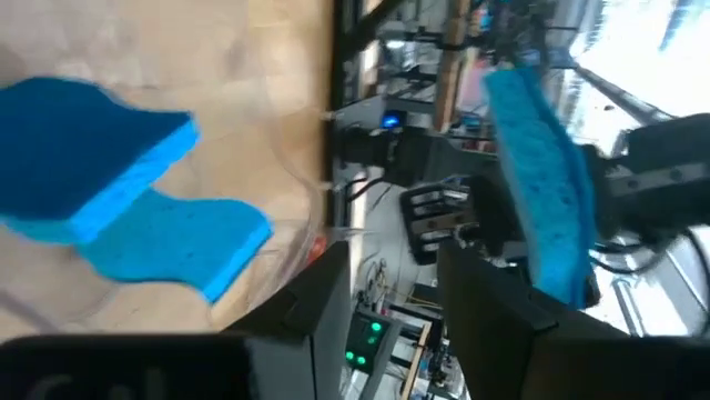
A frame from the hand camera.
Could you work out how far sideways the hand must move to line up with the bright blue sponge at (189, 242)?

Looks like 11.0 centimeters to the left.

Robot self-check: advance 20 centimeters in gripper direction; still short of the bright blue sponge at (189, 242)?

No

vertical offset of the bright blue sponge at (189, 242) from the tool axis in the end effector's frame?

Go 4.4 centimeters down.

